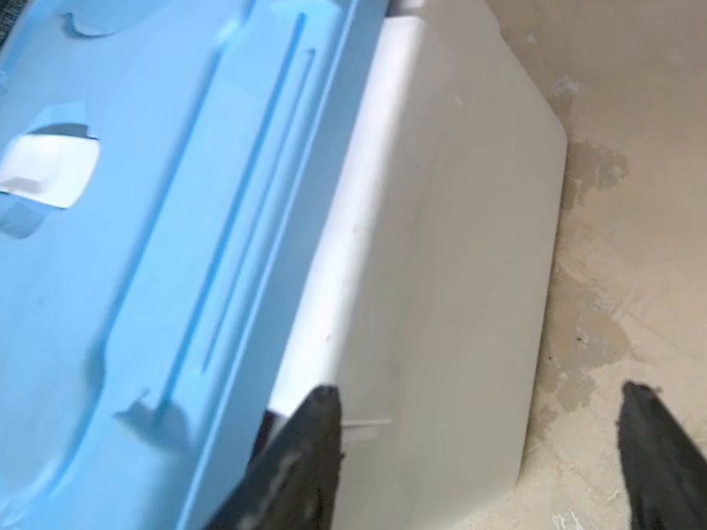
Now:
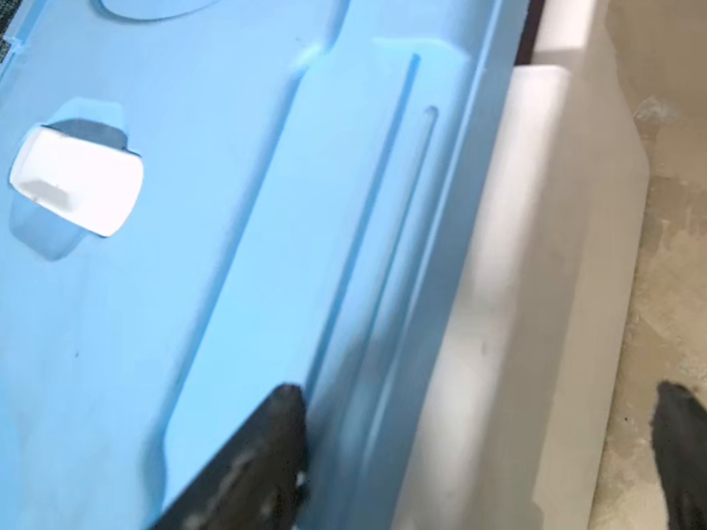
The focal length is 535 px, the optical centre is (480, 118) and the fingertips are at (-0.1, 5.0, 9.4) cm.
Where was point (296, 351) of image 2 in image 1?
[200, 258]
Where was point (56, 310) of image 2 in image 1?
[25, 278]
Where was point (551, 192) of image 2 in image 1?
[410, 112]
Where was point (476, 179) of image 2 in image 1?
[351, 104]
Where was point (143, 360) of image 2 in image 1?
[86, 289]
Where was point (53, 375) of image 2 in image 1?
[19, 323]
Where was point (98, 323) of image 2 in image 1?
[54, 273]
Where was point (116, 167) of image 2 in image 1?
[78, 151]
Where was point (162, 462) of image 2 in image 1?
[102, 367]
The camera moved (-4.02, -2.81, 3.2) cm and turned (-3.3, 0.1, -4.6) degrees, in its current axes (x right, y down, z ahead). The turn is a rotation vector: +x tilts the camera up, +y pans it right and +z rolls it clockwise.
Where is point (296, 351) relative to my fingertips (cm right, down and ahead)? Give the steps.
Match in image 1: (200, 258)
Lens distortion: small
Without the rotation = (200, 258) rotated by (3.3, -0.1, 4.6) degrees = (193, 203)
Disparity in y = 203 - 351 = -148 px
Pixels from centre = 203 - 118 = 85 px
Depth = (focal length × move down - pixels from centre × move ahead) / disparity = (535 × (-2.81) - 85 × 3.2) / (-148) = (-1503.35 - 272) / (-148) = -1775.35 / (-148) = 12.0 cm
Right of the camera ≈ -4.1 cm
Down from the camera ≈ 4.9 cm
From the fingertips = (right, down, depth) - fingertips = (-4.1, 4.9, 12.0) - (-0.1, 5.0, 9.4) = (-4.0, -0.1, 2.6) cm
Is that point where the fingertips would close? no
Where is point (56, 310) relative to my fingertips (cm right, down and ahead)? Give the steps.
Match in image 1: (25, 278)
Lens distortion: small
Without the rotation = (25, 278) rotated by (3.3, -0.1, 4.6) degrees = (19, 209)
Disparity in y = 209 - 310 = -101 px
Pixels from centre = 209 - 118 = 91 px
Depth = (focal length × move down - pixels from centre × move ahead) / disparity = (535 × (-2.81) - 91 × 3.2) / (-101) = (-1503.35 - 291.2) / (-101) = -1794.55 / (-101) = 17.8 cm
Right of the camera ≈ -14.2 cm
Down from the camera ≈ 6.0 cm
From the fingertips = (right, down, depth) - fingertips = (-14.2, 6.0, 17.8) - (-0.1, 5.0, 9.4) = (-14.1, 1.0, 8.4) cm
Is that point where the fingertips would close? no
